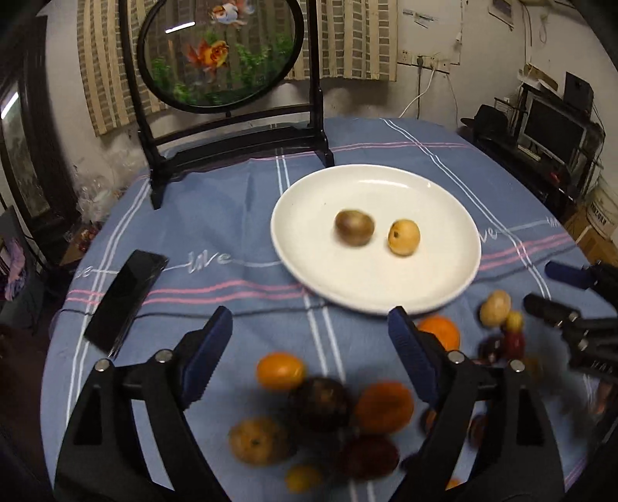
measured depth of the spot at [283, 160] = 0.45 meters
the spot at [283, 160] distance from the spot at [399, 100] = 0.90 meters
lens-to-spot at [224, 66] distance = 0.31 meters
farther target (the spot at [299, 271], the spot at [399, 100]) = the spot at [399, 100]
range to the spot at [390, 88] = 0.92 meters
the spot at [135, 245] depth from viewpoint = 0.29 meters
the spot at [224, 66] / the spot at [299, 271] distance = 0.37 meters
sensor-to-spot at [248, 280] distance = 0.24 meters
